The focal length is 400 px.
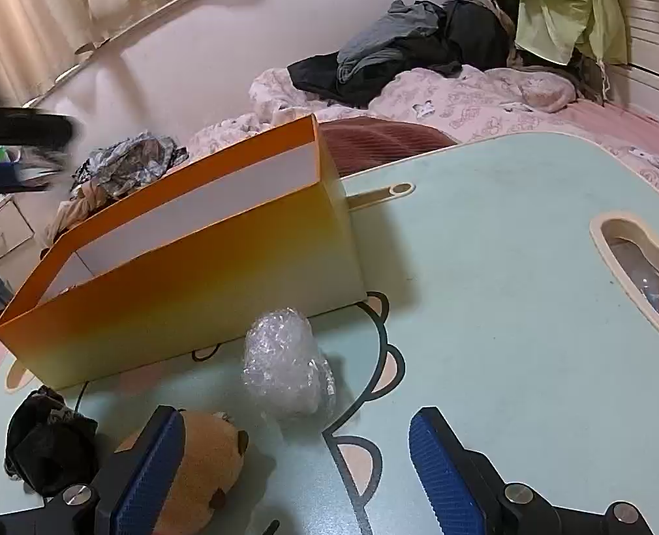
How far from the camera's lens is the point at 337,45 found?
1.158m

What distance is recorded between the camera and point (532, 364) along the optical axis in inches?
5.33

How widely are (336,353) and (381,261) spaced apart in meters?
0.064

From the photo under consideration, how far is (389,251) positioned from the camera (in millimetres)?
222

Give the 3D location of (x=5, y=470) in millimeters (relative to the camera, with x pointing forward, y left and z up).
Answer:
(174, 213, -129)

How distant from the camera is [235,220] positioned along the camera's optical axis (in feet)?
0.533

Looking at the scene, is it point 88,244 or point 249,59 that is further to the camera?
point 249,59

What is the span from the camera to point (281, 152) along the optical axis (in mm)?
265

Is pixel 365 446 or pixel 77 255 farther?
pixel 77 255

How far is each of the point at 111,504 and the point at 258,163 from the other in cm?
24.1

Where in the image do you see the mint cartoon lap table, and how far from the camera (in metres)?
[492,264], 0.186 metres

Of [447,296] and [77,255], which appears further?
[77,255]

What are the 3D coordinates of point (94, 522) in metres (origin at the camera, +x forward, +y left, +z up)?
(0.057, 0.045, -0.049)

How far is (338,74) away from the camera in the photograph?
3.124 ft

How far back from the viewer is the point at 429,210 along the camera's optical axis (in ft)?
0.792

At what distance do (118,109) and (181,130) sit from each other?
27.1cm

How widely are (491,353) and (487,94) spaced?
0.643 m

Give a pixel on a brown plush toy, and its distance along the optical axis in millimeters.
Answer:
(199,488), 112 millimeters

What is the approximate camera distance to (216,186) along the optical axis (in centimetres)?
27.8
